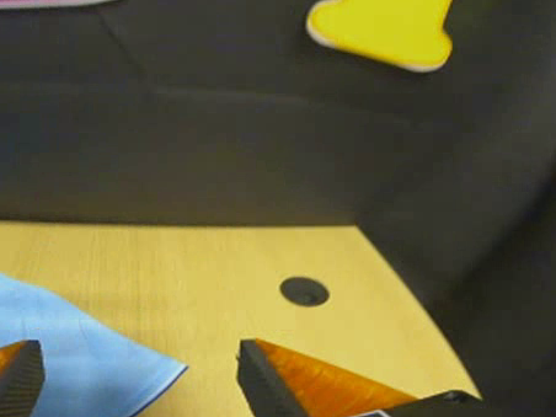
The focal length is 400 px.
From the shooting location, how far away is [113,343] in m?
0.302

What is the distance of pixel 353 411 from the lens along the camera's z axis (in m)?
0.101

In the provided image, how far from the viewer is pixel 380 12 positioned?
0.358m

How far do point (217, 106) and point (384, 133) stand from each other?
0.232 metres

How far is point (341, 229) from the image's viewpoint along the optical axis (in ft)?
2.075

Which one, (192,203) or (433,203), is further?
(433,203)

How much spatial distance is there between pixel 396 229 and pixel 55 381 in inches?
22.41

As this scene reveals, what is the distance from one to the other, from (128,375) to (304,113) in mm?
345

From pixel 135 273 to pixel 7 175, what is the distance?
19.5cm

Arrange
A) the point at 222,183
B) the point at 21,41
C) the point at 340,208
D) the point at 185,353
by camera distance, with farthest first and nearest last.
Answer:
1. the point at 340,208
2. the point at 222,183
3. the point at 185,353
4. the point at 21,41

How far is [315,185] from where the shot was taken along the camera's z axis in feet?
1.748

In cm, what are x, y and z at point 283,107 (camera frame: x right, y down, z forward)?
(1.0, -12.1, 41.3)

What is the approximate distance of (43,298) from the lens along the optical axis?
31.8cm

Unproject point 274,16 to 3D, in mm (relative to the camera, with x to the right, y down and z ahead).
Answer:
(10, -198, 327)

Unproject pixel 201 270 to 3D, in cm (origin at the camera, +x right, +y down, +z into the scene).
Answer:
(-8.9, 8.3, 45.6)

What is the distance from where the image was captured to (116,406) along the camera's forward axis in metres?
0.246

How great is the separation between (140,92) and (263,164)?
18.3 cm

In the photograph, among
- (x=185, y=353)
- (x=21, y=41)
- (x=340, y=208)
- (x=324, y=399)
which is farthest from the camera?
(x=340, y=208)

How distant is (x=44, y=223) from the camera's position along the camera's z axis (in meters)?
0.438

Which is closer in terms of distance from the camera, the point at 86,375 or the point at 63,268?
the point at 86,375

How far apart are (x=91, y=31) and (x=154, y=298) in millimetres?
306

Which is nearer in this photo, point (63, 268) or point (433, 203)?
point (63, 268)

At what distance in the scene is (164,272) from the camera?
17.10 inches
